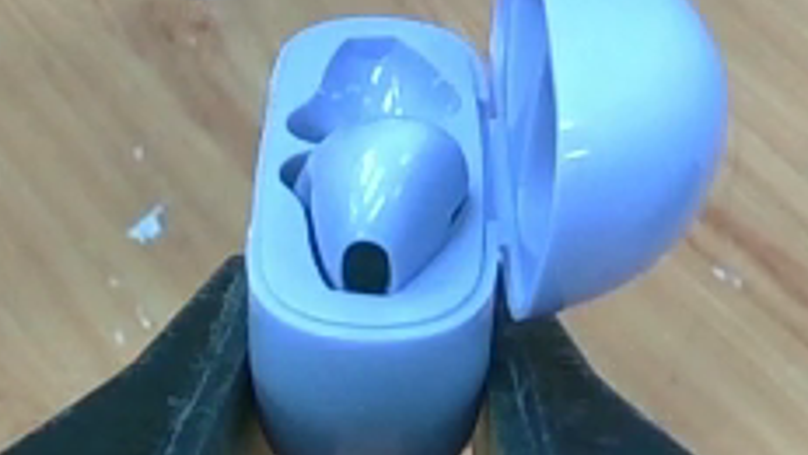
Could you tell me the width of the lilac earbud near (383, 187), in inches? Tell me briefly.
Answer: roughly 0.5 in
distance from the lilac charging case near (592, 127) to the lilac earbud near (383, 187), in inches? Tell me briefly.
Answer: Roughly 0.7 in in a straight line.
